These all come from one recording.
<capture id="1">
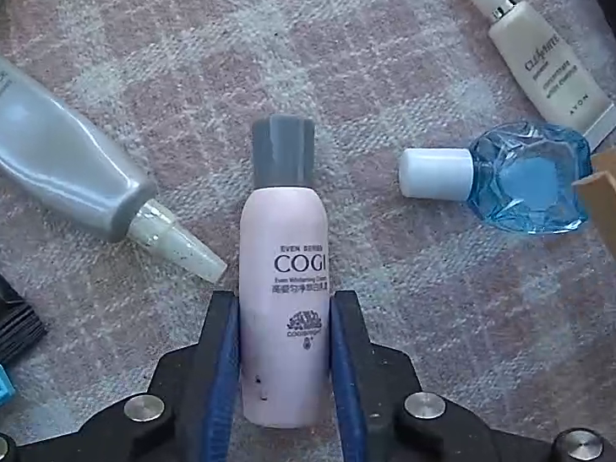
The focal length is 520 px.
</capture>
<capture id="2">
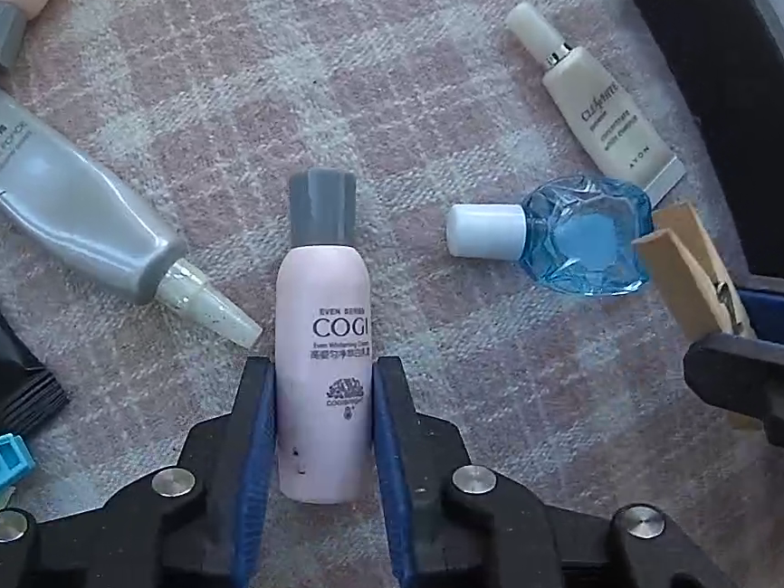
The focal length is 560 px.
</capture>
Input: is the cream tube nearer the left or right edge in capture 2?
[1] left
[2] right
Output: 2
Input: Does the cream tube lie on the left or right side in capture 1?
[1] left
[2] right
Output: 2
